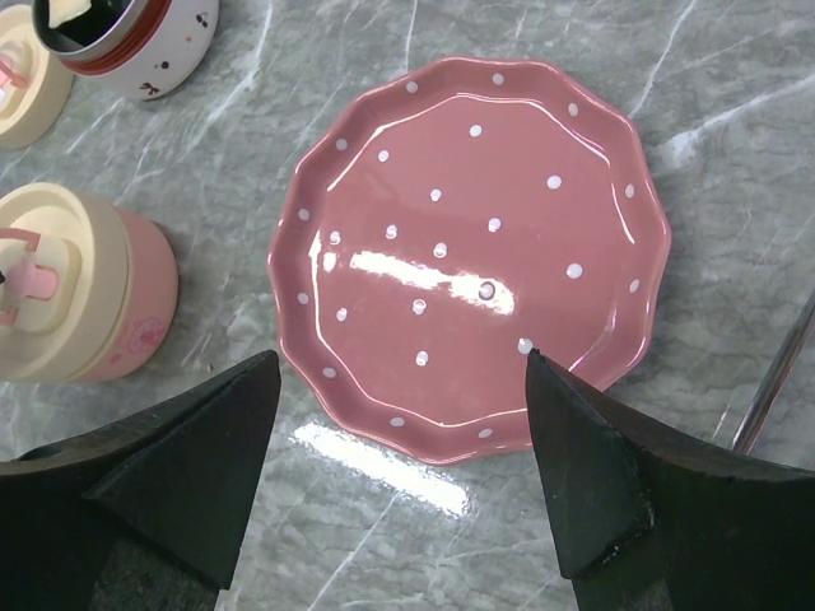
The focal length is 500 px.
Input: Checking: how far is the round cream lid @ (64, 238) from my camera right now?
Output: Depth: 10.8 inches.
Input: i wonder if the pink dotted plate is wider than 10 inches
Output: No
